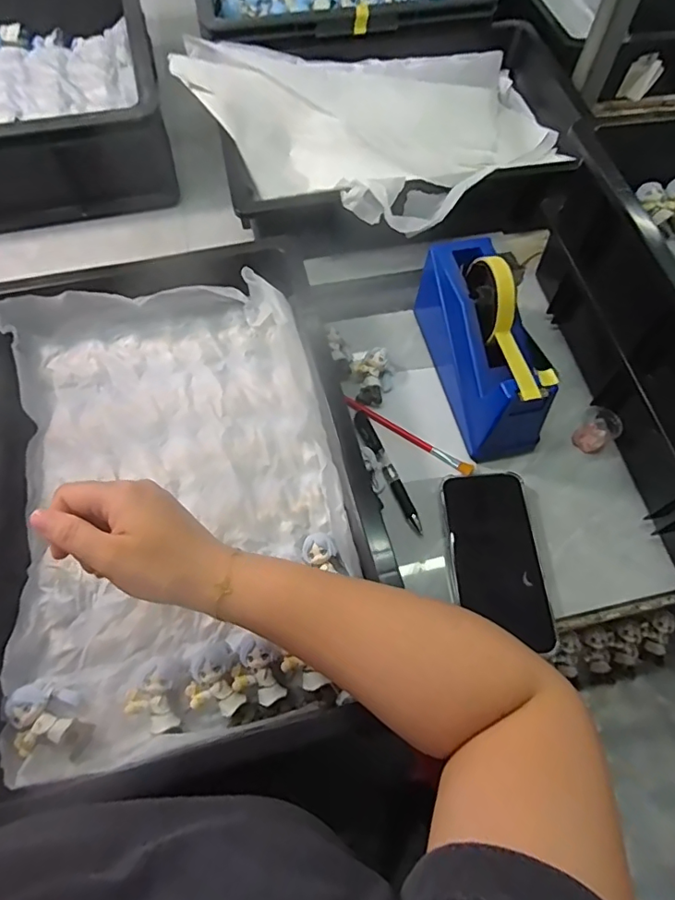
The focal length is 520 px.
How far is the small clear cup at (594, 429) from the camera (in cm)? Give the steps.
Opposite edges: (609, 410), (584, 453)
Actual span ≈ 5.1 cm
Apparent span = √((609 - 584)² + (453 - 410)²) = 50 px
Distance = focal length · actual span / apparent span = 520 · 5.1 / 50 = 53.0 cm
